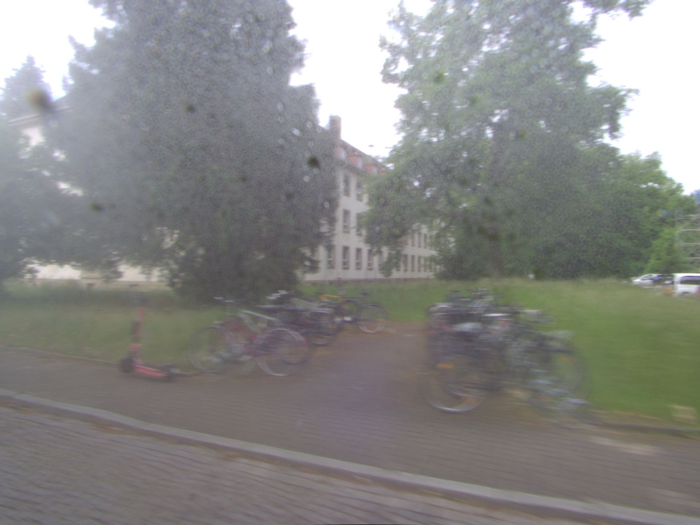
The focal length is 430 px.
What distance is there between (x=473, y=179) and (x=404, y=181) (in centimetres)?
490

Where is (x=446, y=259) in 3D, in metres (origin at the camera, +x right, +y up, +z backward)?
(8.04, 0.27, -35.58)

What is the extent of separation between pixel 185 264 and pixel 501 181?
748 inches

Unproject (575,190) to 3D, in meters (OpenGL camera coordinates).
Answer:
(13.14, 4.06, -24.69)

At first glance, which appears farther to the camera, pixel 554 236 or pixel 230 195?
pixel 554 236

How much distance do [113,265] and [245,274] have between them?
5036 mm

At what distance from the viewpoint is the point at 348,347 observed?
346 inches

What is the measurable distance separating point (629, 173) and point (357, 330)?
142 feet

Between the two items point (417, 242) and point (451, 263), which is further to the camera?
point (417, 242)

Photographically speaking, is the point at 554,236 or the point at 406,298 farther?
the point at 554,236

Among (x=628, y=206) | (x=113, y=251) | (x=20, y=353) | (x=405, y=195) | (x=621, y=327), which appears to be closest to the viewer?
(x=621, y=327)

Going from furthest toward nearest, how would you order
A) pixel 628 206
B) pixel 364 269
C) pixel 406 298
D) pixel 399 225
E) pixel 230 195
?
pixel 364 269 → pixel 628 206 → pixel 399 225 → pixel 406 298 → pixel 230 195

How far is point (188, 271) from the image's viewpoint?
15.4 metres

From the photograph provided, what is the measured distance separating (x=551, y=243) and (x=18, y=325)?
40.8 meters

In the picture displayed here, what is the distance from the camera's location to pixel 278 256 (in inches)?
497

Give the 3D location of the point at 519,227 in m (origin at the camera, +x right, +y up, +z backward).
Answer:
(9.17, 1.81, -23.06)

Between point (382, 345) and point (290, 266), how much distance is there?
5459mm

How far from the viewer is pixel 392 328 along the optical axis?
11472 mm

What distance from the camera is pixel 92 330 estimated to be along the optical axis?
9.10 m

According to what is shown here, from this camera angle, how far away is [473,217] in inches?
1051

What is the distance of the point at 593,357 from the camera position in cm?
679

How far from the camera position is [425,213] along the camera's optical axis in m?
23.7

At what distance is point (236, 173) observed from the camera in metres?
11.6
